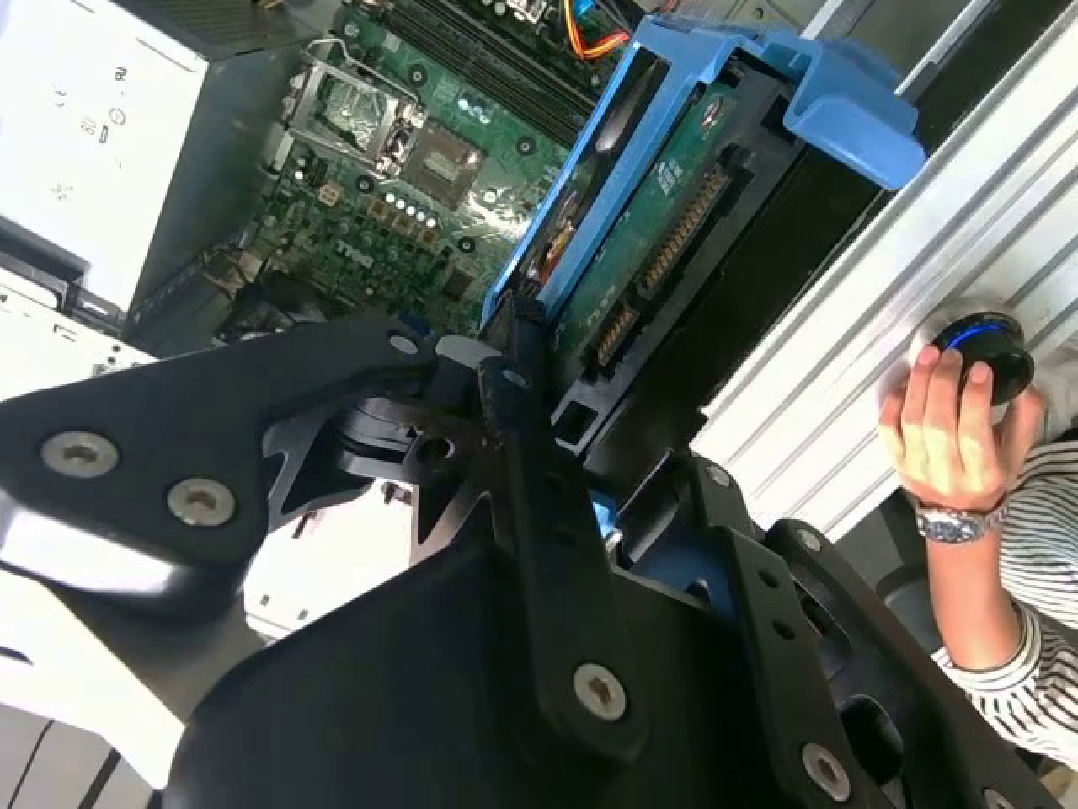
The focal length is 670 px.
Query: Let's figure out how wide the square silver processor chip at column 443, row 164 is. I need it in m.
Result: 0.041 m
